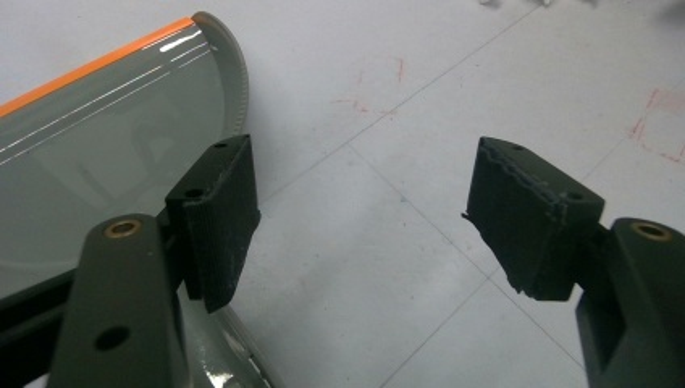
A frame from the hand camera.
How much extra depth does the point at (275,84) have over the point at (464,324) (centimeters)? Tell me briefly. Approximately 6.3 centimetres.
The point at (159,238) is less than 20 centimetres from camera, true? yes
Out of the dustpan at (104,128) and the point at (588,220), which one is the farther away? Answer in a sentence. The dustpan at (104,128) is the farther one.
